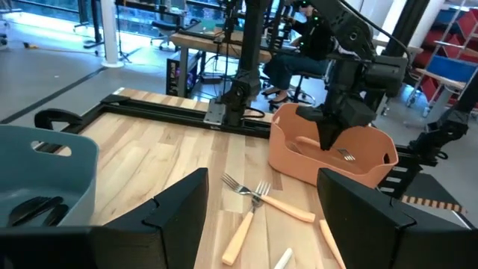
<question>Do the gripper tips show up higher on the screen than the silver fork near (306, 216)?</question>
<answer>yes</answer>
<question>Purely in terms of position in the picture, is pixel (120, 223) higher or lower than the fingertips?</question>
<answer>lower</answer>
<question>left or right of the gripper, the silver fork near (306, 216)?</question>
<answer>right</answer>
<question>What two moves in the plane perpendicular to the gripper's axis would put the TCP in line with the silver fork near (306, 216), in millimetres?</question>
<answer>right: 112 millimetres, then down: 242 millimetres</answer>
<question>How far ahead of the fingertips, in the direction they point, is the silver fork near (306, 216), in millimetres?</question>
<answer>282 millimetres</answer>
